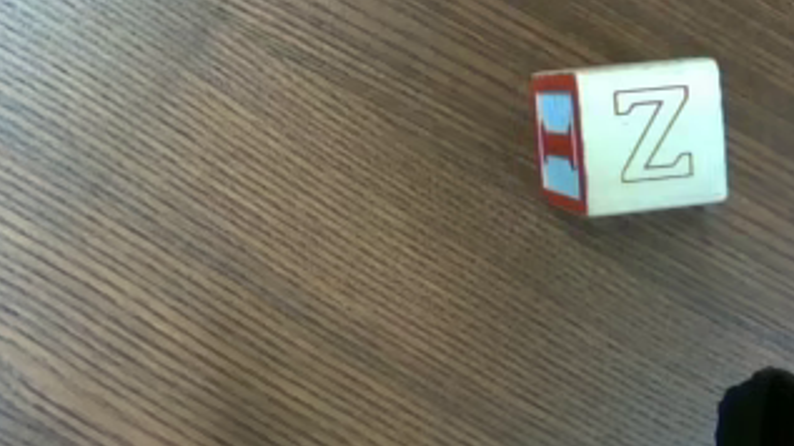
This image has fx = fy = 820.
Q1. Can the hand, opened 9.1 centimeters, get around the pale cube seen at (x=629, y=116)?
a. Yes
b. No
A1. a. Yes

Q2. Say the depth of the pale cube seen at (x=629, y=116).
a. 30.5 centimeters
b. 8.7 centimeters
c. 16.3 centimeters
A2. c. 16.3 centimeters

